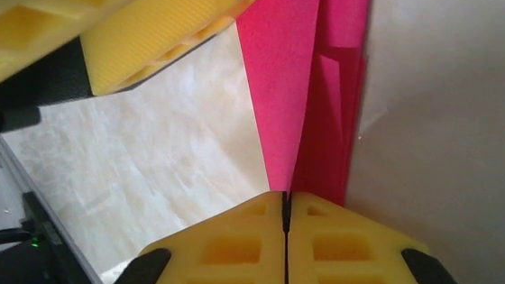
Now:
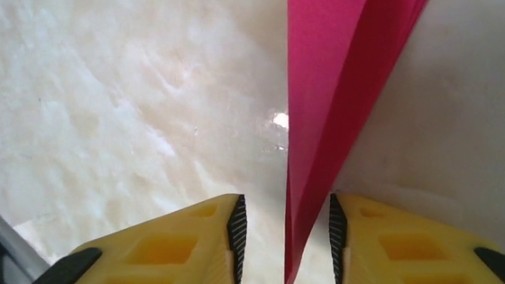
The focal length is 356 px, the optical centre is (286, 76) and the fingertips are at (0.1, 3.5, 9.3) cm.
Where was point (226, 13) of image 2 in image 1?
[212, 134]
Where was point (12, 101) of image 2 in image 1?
[91, 178]
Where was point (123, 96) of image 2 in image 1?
[157, 188]
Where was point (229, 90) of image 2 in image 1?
[222, 195]
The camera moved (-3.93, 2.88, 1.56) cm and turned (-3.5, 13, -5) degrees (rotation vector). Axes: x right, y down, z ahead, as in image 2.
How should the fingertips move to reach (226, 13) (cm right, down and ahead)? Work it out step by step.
Same point in image 1: (212, 134)
Lens distortion: small
Corrected for the turn = (212, 134) rotated by (3.5, -13, 5) degrees = (119, 105)
Shift in x = 119 - 226 = -107 px
Pixels from centre = 119 - 286 = -167 px
Depth = (focal length * move right - pixels from centre * move ahead) / shift = (356 * (-3.93) - (-167) * 1.56) / (-107) = (-1399.08 - (-260.52)) / (-107) = -1138.56 / (-107) = 10.6 cm
Right of the camera = (x - centre x) * depth / focal length = (226 - 286) * 10.6 / 356 = -1.8 cm
Down from the camera = (y - centre y) * depth / focal length = (13 - 76) * 10.6 / 356 = -1.9 cm
Offset = (right, down, depth) - fingertips = (-1.8, -1.9, 10.6) - (0.1, 3.5, 9.3) = (-1.9, -5.4, 1.3) cm
Between the fingers? no
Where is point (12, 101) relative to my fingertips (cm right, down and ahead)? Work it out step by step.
Same point in image 1: (91, 178)
Lens distortion: small
Corrected for the turn = (91, 178) rotated by (3.5, -13, 5) degrees = (-36, 147)
Shift in x = -36 - 12 = -48 px
Pixels from centre = -36 - 286 = -322 px
Depth = (focal length * move right - pixels from centre * move ahead) / shift = (356 * (-3.93) - (-322) * 1.56) / (-48) = (-1399.08 - (-502.32)) / (-48) = -896.76 / (-48) = 18.7 cm
Right of the camera ~ -14.6 cm
Down from the camera ~ 1.3 cm
Offset = (right, down, depth) - fingertips = (-14.6, 1.3, 18.7) - (0.1, 3.5, 9.3) = (-14.7, -2.2, 9.4) cm
Between the fingers? no
